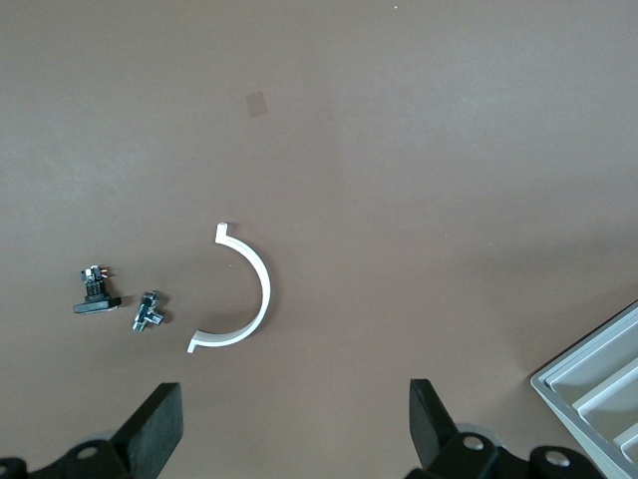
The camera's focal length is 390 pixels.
> Euclidean distance, fingertips → the white curved clip at column 266, row 290, in centimeters? Roughly is fine. Just the number.
38
